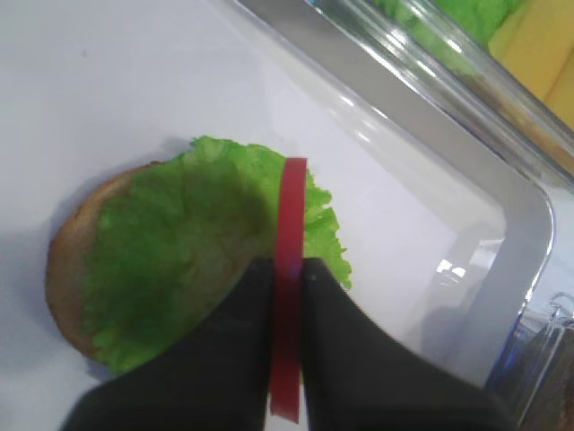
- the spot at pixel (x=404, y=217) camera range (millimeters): 240
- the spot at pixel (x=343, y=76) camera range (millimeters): 220
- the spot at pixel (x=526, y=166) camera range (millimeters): 230
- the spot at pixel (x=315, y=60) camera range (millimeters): 218
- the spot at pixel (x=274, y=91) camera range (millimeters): 212
